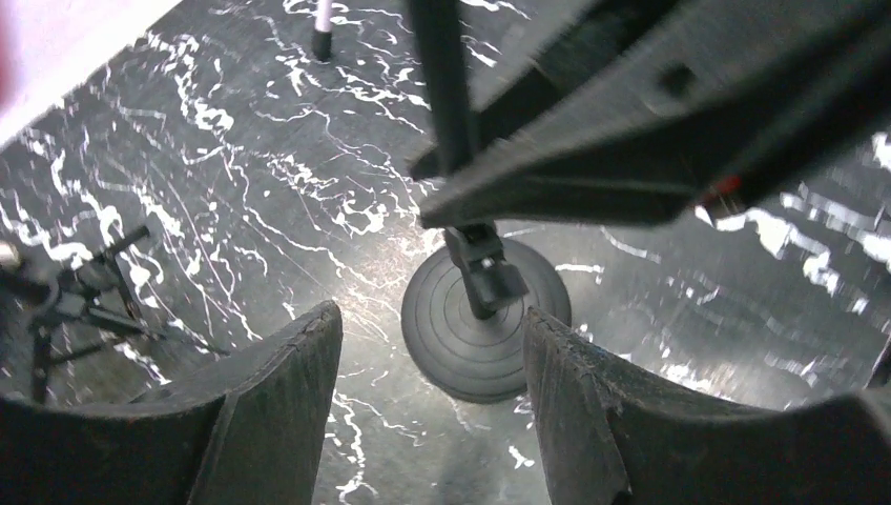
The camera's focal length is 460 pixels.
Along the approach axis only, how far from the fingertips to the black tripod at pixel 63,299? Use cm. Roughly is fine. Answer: 7 centimetres
